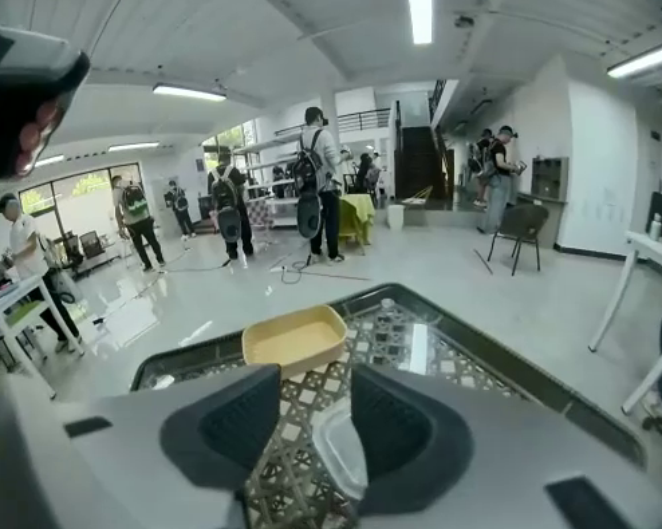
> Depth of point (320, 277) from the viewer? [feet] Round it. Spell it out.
Seven feet.
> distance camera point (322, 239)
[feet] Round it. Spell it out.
Eight feet.
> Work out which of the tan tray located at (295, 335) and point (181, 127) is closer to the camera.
The tan tray located at (295, 335).
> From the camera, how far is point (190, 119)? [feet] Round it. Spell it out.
Eleven feet.
